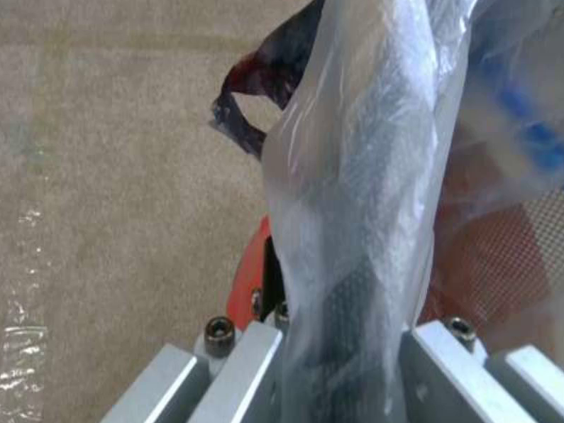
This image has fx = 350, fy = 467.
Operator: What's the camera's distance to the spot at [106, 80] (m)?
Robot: Its depth is about 0.590 m.
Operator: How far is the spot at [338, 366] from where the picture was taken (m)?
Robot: I'd say 0.093 m.
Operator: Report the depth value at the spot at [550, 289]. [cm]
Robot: 20.4 cm.
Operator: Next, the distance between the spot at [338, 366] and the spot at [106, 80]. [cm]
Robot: About 62.0 cm, straight-line.
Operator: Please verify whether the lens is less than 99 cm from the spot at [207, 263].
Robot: yes
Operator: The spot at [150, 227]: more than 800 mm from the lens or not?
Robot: no
